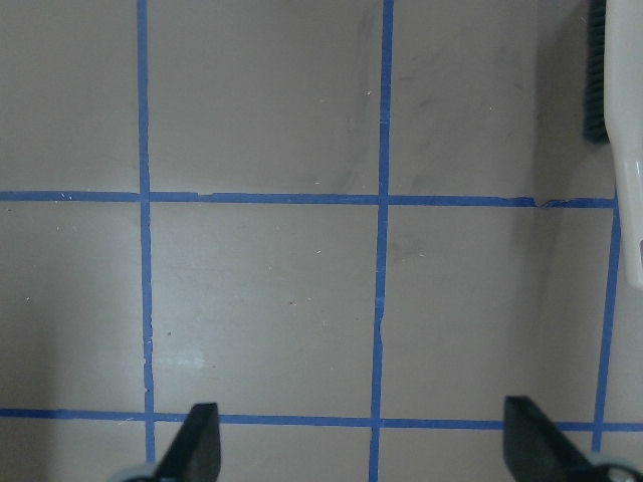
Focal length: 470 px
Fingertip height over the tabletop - 13 in
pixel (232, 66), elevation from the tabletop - 0 in
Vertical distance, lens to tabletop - 19 in
